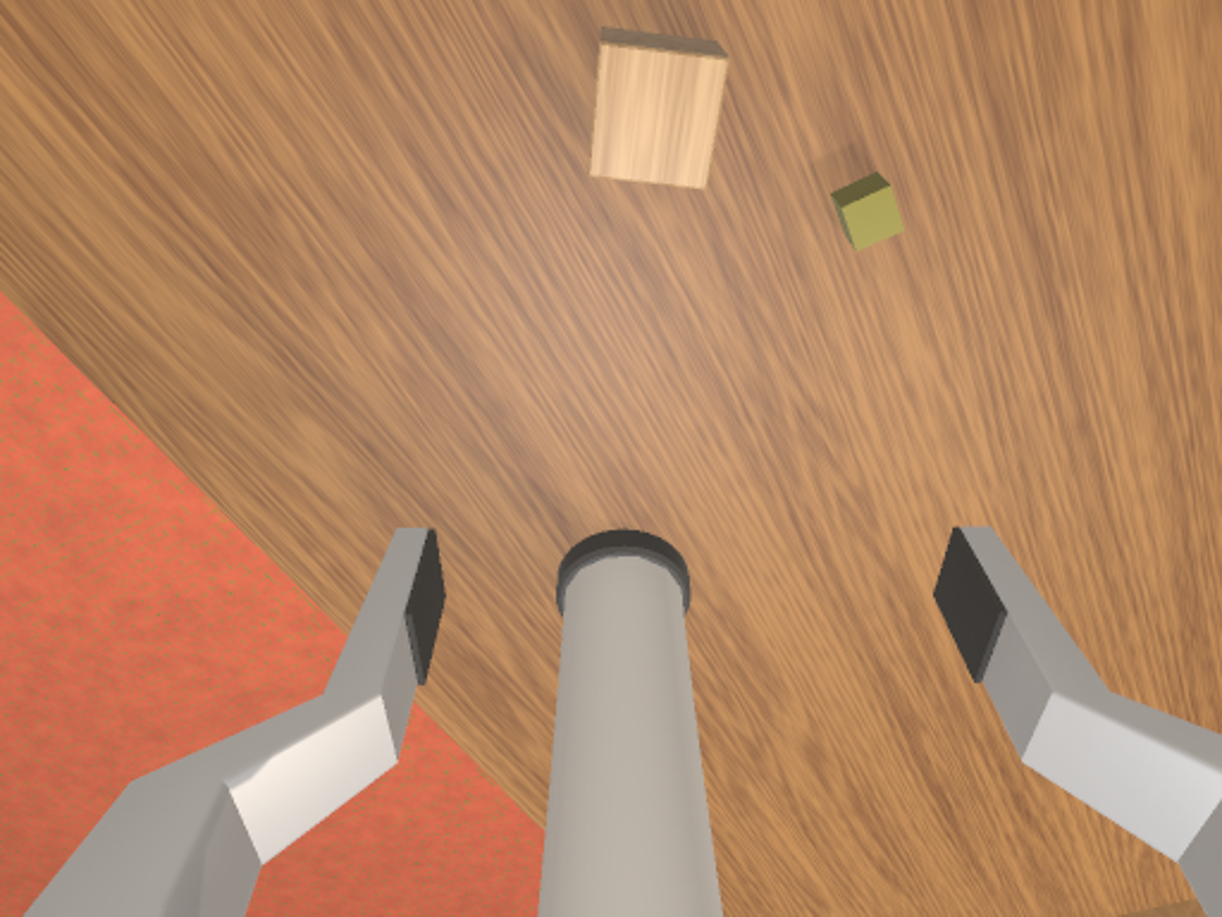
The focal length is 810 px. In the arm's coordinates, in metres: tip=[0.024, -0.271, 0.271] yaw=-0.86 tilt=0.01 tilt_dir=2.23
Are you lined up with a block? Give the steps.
Block: pixel (657, 108)
Spot straight below the gripper: (641, 138)
Error right in the picture ≈ 0.006 m
Error up in the picture ≈ 0.012 m
Picture right, in the arm's axes = (cos(yaw), sin(yaw)) = (cos(-0.86), sin(-0.86)) = (0.652, -0.758)
Picture up, in the arm's axes = (-sin(yaw), cos(yaw)) = (0.758, 0.652)
Move = error right × picture right + error up × picture up = 0.006 × (0.652, -0.758) + 0.012 × (0.758, 0.652) = (0.013, 0.003) m
Target = tip + move = (0.024, -0.271) + (0.013, 0.003) = (0.037, -0.268) m
Length of the move = √(0.013² + 0.003²) = 0.013 m
Lined up (within 0.02 m)? 0.013 < 0.02, so yes
